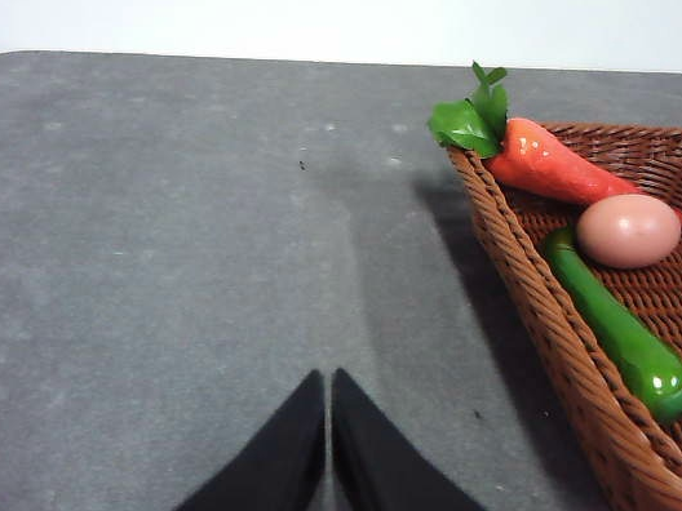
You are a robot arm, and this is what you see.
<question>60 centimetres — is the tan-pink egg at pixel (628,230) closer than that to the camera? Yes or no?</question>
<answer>yes</answer>
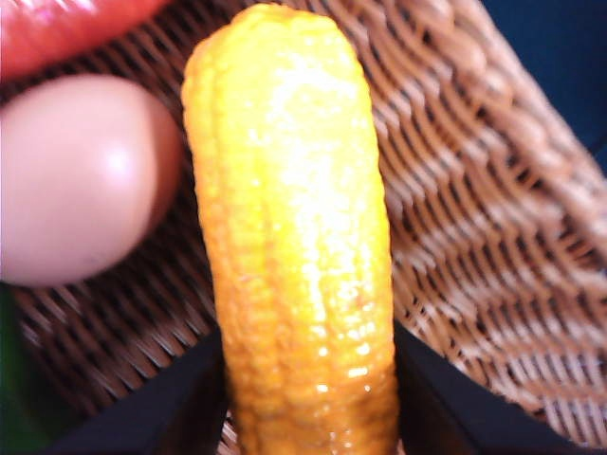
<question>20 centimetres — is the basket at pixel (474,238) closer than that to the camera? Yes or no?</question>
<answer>yes</answer>
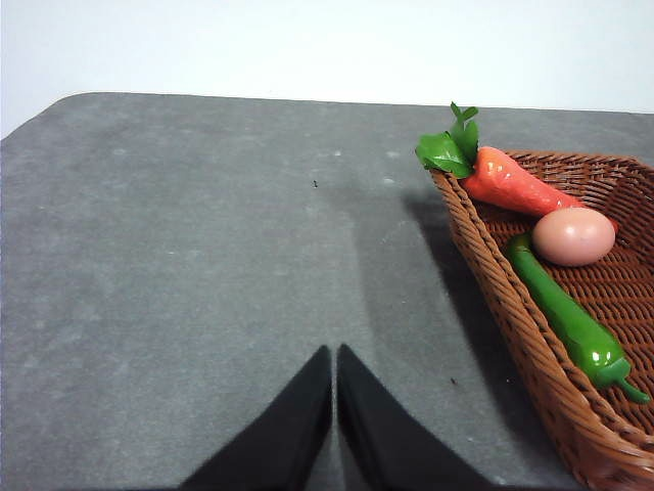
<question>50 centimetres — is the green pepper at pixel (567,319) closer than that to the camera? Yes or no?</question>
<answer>yes</answer>
